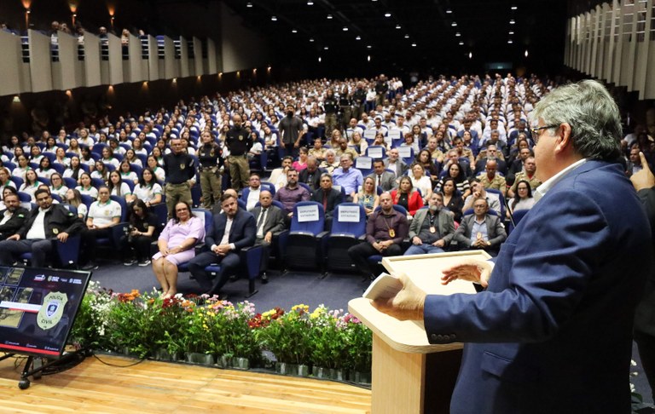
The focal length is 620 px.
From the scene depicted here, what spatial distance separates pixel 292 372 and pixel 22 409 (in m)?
1.52

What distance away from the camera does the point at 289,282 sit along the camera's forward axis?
7.47 m

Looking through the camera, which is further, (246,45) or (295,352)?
(246,45)

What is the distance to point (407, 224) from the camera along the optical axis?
7234mm

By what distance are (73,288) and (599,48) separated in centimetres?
1562

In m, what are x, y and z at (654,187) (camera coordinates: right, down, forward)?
(1.42, -0.08, 2.67)

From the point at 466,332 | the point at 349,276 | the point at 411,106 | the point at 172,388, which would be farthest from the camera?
the point at 411,106

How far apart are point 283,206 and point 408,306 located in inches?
270

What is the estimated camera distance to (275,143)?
14.1 meters

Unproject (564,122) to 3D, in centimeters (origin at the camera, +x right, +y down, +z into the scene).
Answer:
(51, -18, 133)

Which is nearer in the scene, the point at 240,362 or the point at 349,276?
the point at 240,362

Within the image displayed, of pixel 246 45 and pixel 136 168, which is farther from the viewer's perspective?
pixel 246 45

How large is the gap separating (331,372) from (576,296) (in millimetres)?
2747

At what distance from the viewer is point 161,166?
38.3 feet

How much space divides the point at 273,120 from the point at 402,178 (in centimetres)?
919

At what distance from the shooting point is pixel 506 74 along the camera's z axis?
38.3 meters

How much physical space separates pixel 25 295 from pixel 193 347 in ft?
3.58

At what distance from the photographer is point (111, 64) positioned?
1945 cm

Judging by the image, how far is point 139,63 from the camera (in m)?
21.2

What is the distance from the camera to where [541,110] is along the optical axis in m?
1.39

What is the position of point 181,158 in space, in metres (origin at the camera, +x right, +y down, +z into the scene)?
(-2.19, -0.73, 9.23)

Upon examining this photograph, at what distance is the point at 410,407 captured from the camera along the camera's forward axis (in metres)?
1.95

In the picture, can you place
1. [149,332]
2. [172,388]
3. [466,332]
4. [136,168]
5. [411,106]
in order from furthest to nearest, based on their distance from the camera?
1. [411,106]
2. [136,168]
3. [149,332]
4. [172,388]
5. [466,332]
